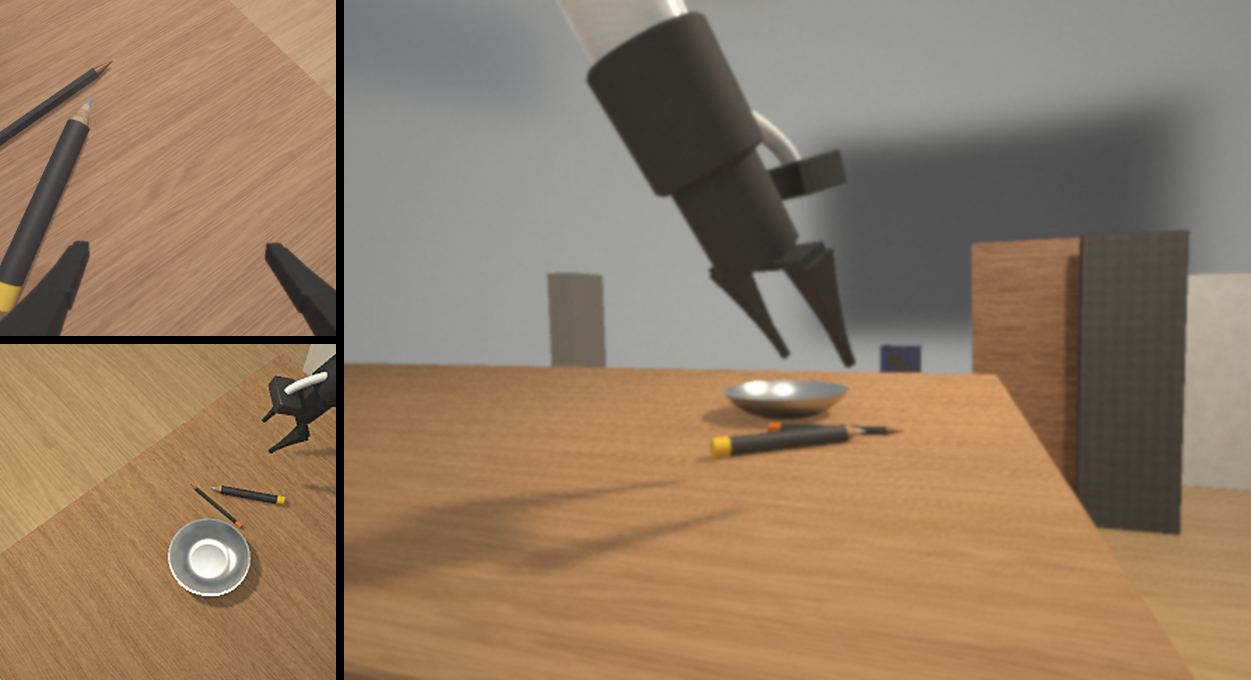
distance from camera to the spot at pixel [94, 161] - 215 millimetres
the pencil at pixel [31, 117] depth from viewpoint - 214 millimetres
the marker at pixel [38, 214] z-depth - 185 millimetres
the spot at pixel [46, 46] z distance from camera - 244 millimetres
